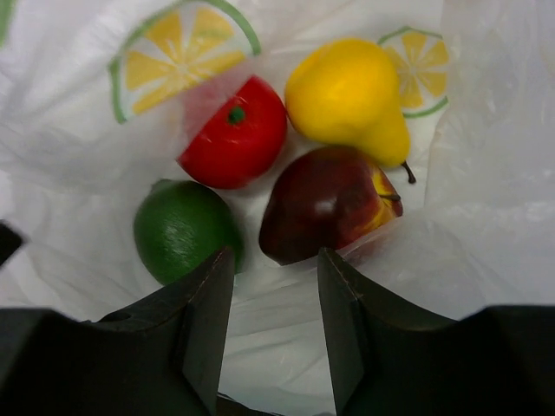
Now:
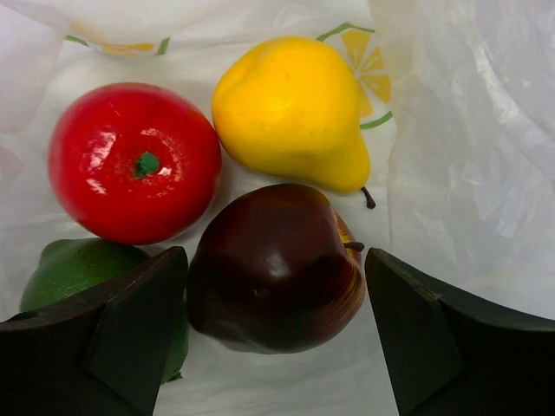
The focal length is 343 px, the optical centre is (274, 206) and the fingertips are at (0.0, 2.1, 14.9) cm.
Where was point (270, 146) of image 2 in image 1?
[322, 118]
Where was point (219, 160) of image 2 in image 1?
[287, 129]
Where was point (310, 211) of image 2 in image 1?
[347, 161]
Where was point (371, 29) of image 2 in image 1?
[428, 32]
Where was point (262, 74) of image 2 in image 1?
[320, 66]
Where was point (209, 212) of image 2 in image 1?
[275, 169]
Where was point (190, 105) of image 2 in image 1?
[269, 86]
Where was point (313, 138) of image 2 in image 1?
[355, 112]
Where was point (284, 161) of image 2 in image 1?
[334, 132]
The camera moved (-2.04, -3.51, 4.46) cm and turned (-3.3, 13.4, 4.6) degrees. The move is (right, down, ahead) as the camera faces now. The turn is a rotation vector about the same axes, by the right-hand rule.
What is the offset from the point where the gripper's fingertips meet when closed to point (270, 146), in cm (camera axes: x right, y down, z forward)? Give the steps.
Match in image 1: (322, 118)
Lens distortion: small
With the camera's turn undone = (322, 118) rotated by (3.3, -13.4, -4.6) degrees = (233, 96)
Parallax in y = 96 - 146 = -50 px
Pixels from centre = 96 - 206 = -110 px
Depth = (focal length × move down - pixels from centre × move ahead) / parallax = (343 × (-3.51) - (-110) × 4.46) / (-50) = (-1203.93 - (-490.6)) / (-50) = -713.33 / (-50) = 14.3 cm
Right of the camera = (x - centre x) × depth / focal length = (270 - 274) × 14.3 / 343 = -0.2 cm
Down from the camera = (y - centre y) × depth / focal length = (146 - 206) × 14.3 / 343 = -2.5 cm
Offset = (right, down, depth) - fingertips = (-0.2, -2.5, 14.3) - (0.0, 2.1, 14.9) = (-0.2, -4.6, -0.6) cm
Would the fingertips close on that exact spot? no
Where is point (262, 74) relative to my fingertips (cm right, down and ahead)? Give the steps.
Match in image 1: (320, 66)
Lens distortion: small
With the camera's turn undone = (320, 66) rotated by (3.3, -13.4, -4.6) degrees = (227, 42)
Parallax in x = 227 - 262 = -35 px
Pixels from centre = 227 - 274 = -47 px
Depth = (focal length × move right - pixels from centre × move ahead) / parallax = (343 × (-2.04) - (-47) × 4.46) / (-35) = (-699.72 - (-209.62)) / (-35) = -490.1 / (-35) = 14.0 cm
Right of the camera = (x - centre x) × depth / focal length = (262 - 274) × 14.0 / 343 = -0.5 cm
Down from the camera = (y - centre y) × depth / focal length = (74 - 206) × 14.0 / 343 = -5.4 cm
Offset = (right, down, depth) - fingertips = (-0.5, -5.4, 14.0) - (0.0, 2.1, 14.9) = (-0.5, -7.5, -0.9) cm
Would the fingertips close on that exact spot? no
